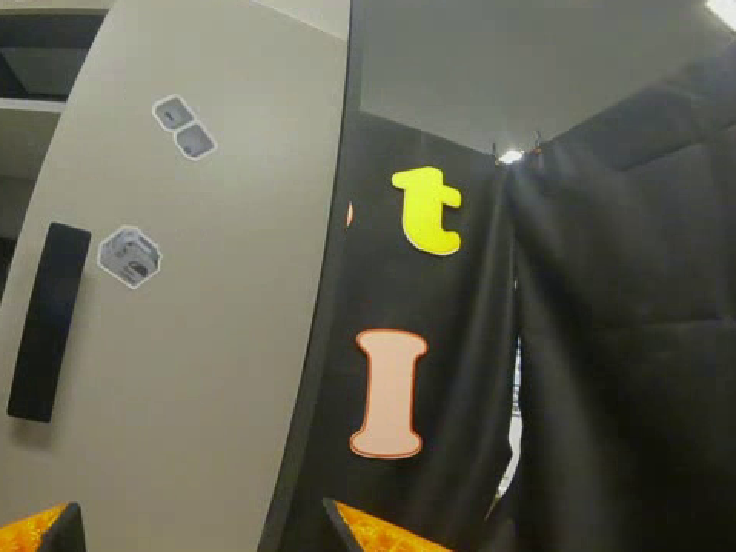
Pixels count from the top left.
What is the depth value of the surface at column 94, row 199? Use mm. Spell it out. three hundred sixty-six millimetres
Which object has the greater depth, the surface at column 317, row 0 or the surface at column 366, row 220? the surface at column 366, row 220
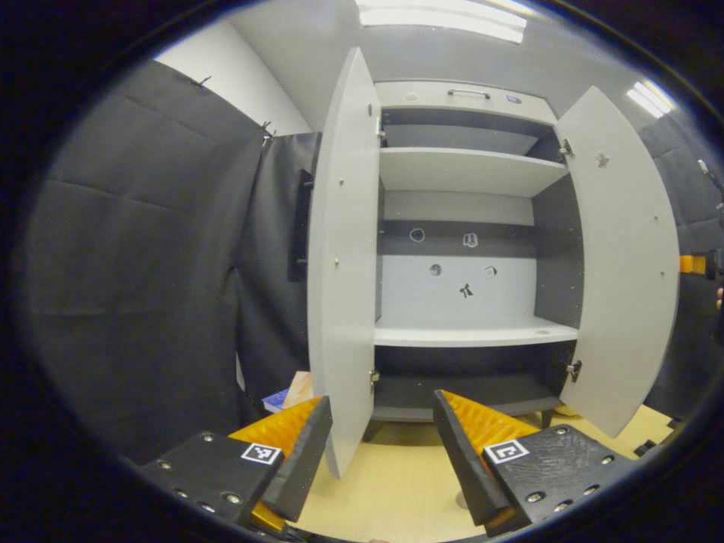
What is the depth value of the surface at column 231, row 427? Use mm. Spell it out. seven hundred twenty-nine millimetres
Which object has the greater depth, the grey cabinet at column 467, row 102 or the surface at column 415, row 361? the surface at column 415, row 361
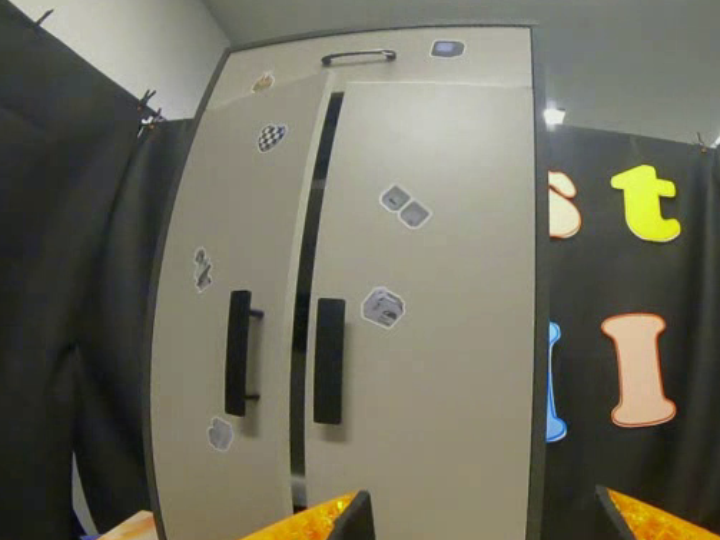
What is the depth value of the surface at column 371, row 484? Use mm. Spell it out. four hundred forty-eight millimetres
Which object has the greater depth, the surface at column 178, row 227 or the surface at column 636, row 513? the surface at column 178, row 227
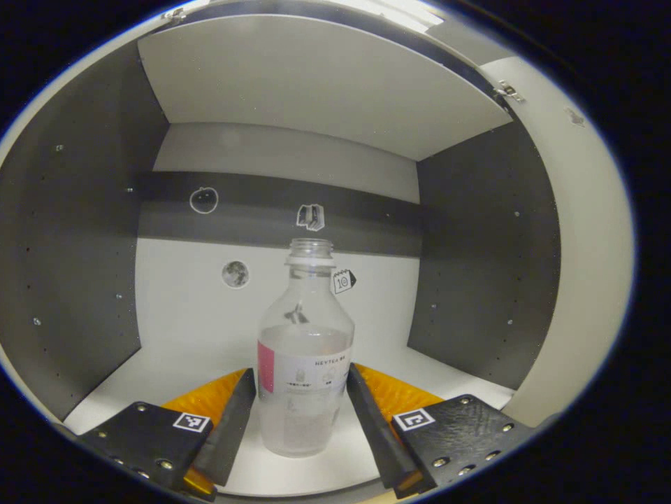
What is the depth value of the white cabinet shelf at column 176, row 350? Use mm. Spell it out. two hundred fifty-three millimetres
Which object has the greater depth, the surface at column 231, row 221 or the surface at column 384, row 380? the surface at column 231, row 221
